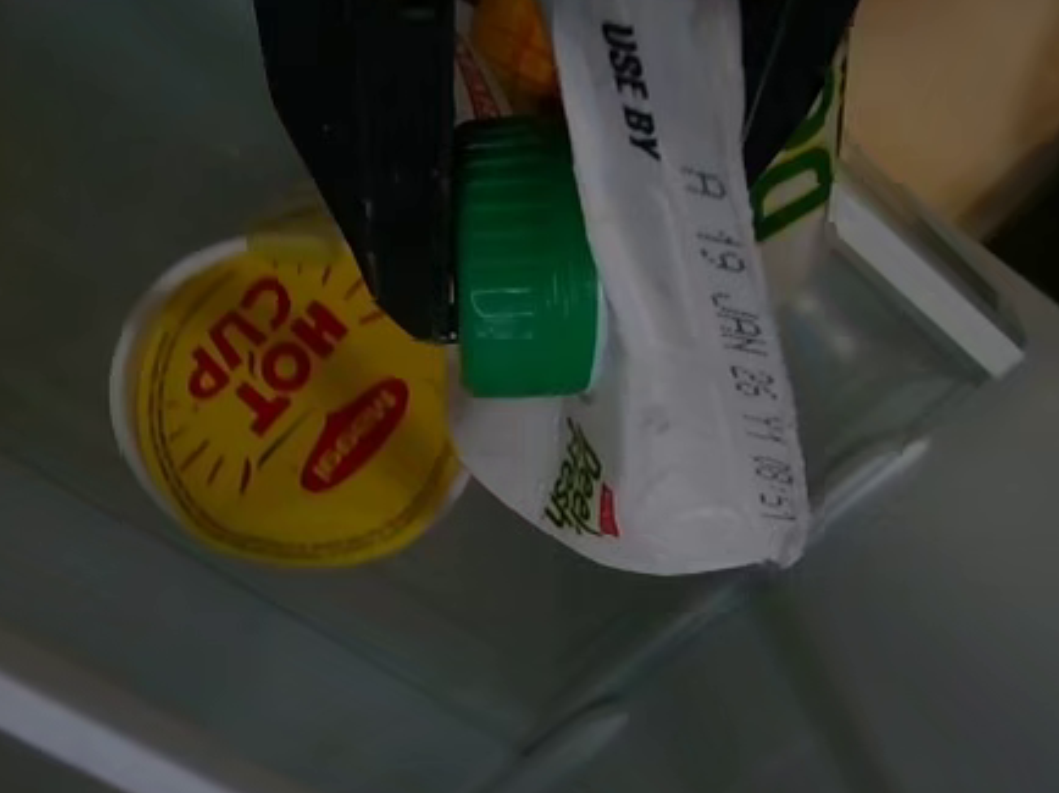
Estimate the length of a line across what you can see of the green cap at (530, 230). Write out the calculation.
Real span: about 2.4 cm
Edges: (530, 115), (530, 396)
Span in the image = 396 - 115 = 281 px
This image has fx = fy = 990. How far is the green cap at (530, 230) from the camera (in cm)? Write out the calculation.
Distance from the camera = focal length * real span / span in the image = 990 * 2.4 / 281 = 8.5 cm
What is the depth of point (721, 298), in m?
0.07
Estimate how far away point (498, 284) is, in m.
0.08
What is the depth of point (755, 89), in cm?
7.6
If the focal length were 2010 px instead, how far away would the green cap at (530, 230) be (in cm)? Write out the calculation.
Distance from the camera = focal length * real span / span in the image = 2010 * 2.4 / 281 = 17.2 cm
